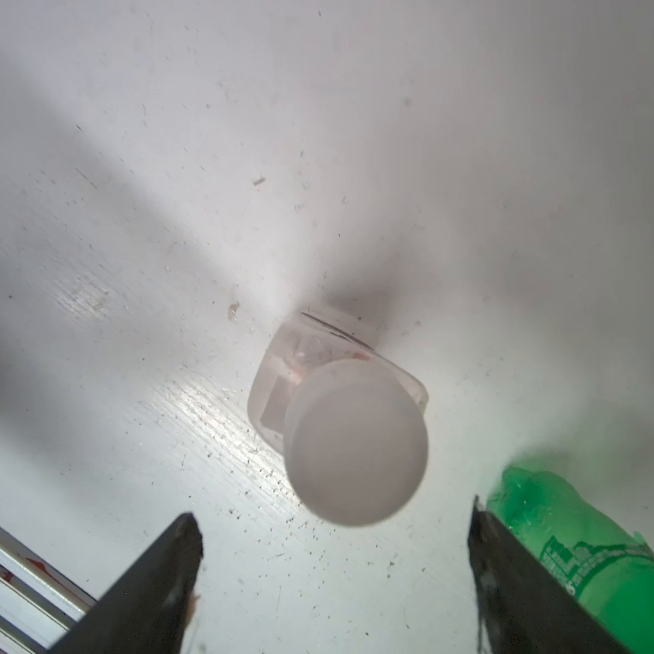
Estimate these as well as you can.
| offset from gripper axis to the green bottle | right by 13 centimetres; down by 9 centimetres |
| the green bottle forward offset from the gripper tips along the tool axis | 5 centimetres |
